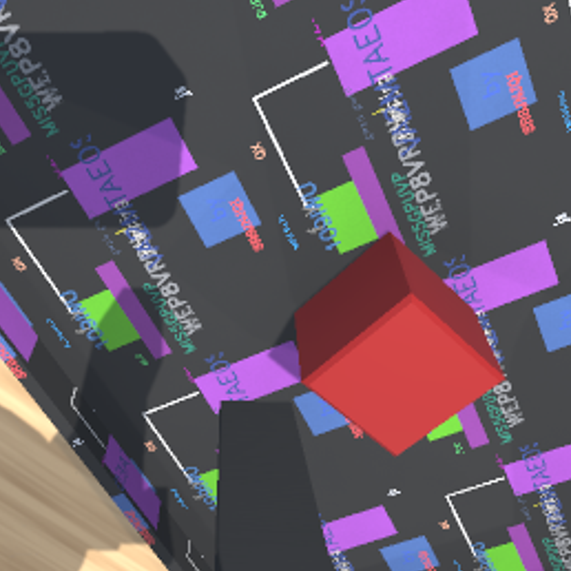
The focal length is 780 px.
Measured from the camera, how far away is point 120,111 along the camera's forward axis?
0.626 ft

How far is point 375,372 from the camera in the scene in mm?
189

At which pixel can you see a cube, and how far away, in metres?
(392,346), 0.186 metres

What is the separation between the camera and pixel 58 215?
20.3cm

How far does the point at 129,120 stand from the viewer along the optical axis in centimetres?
19.2

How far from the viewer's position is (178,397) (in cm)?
23.4

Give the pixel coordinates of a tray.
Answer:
(344, 67)

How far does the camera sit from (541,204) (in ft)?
0.683

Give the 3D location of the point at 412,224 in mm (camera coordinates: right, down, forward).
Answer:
(33, -16, 209)

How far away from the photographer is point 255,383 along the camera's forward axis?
9.17 inches

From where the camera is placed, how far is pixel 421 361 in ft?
0.617
